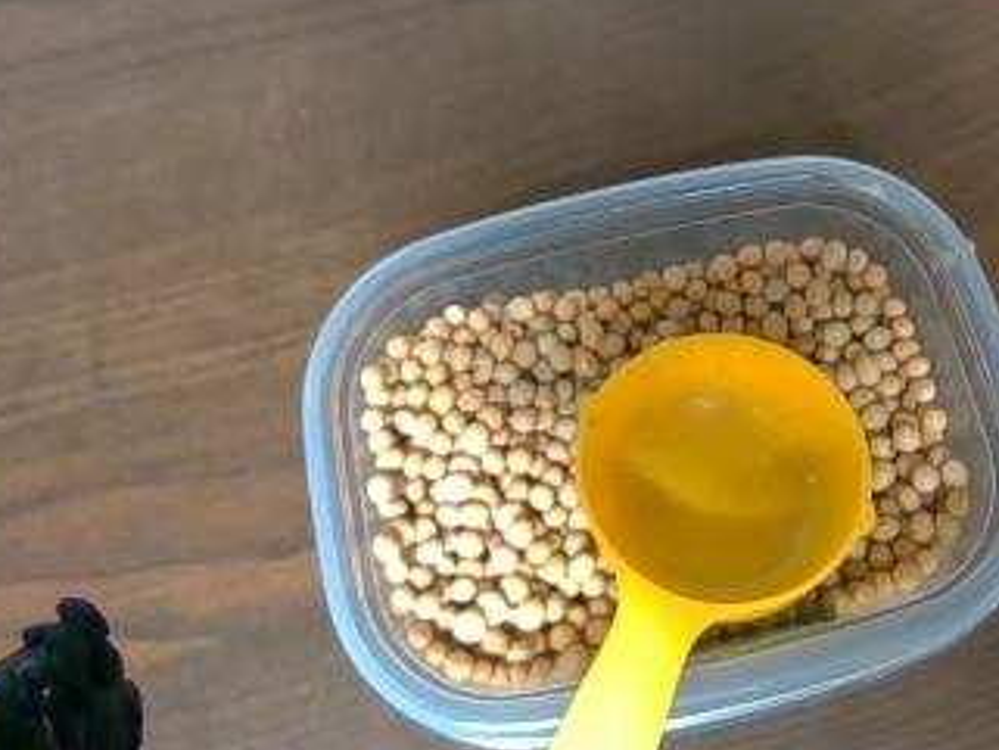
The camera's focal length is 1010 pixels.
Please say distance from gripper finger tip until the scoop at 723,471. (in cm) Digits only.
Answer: 14.1
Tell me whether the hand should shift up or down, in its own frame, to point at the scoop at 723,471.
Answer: down
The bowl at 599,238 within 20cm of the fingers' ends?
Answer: Yes.
